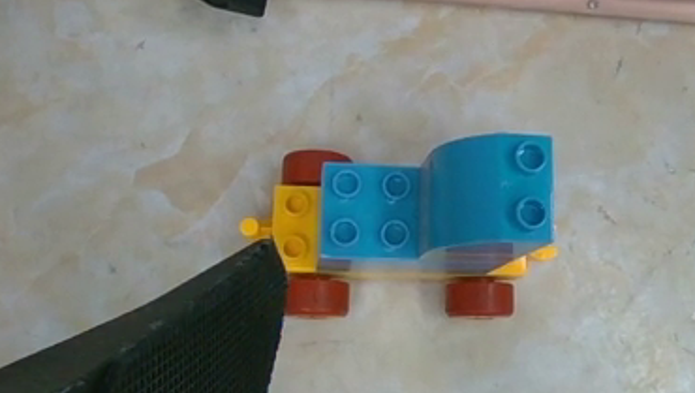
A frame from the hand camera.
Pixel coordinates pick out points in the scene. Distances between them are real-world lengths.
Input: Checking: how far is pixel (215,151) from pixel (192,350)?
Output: about 23 centimetres
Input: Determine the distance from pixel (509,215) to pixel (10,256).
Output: about 20 centimetres
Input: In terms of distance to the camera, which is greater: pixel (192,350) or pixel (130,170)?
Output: pixel (130,170)
